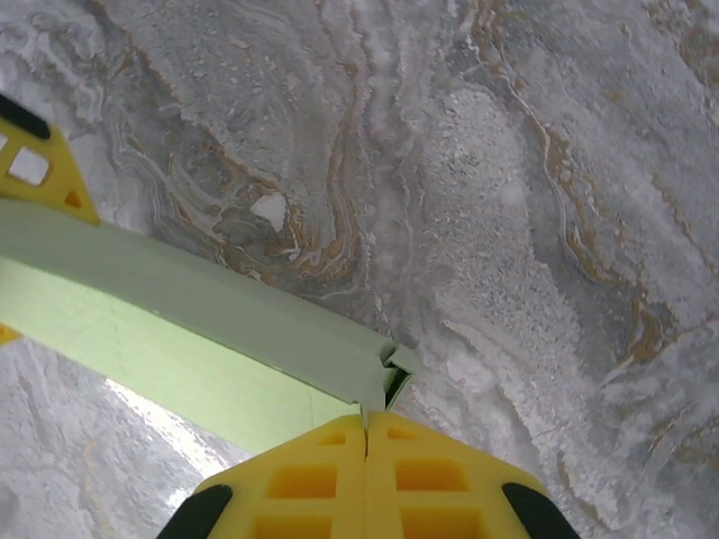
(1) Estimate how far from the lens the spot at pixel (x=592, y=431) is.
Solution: About 0.205 m
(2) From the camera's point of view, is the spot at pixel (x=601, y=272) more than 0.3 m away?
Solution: Nope
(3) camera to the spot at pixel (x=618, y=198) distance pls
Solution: About 0.219 m
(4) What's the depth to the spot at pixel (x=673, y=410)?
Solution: About 0.202 m
